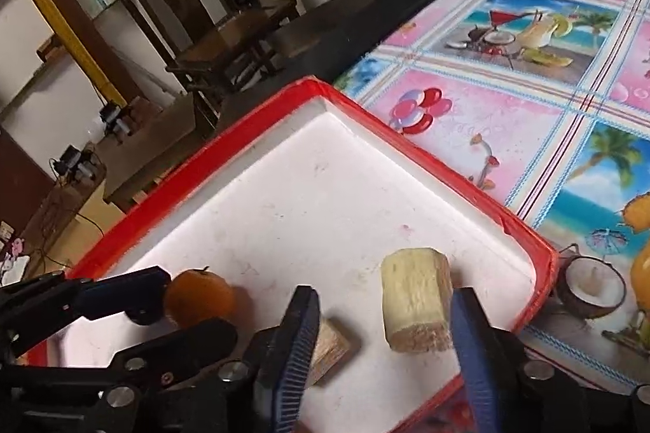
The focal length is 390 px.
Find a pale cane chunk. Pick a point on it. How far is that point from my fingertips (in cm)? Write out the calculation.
Where the fingertips would meet: at (385, 304), depth ≈ 12.9 cm
Pale cane chunk: at (415, 276), depth ≈ 15.2 cm
Ahead = object depth - fingertip depth = 15.2 - 12.9 = 2.3 cm
Right of the fingertips ≈ 1.2 cm
Down from the fingertips ≈ -0.5 cm
Straight-line distance = √(ahead² + right² + down²) = √(2.3² + 1.2² + (-0.5)²) = 2.6 cm
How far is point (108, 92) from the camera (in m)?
1.49
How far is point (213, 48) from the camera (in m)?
1.28
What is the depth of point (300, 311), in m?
0.10
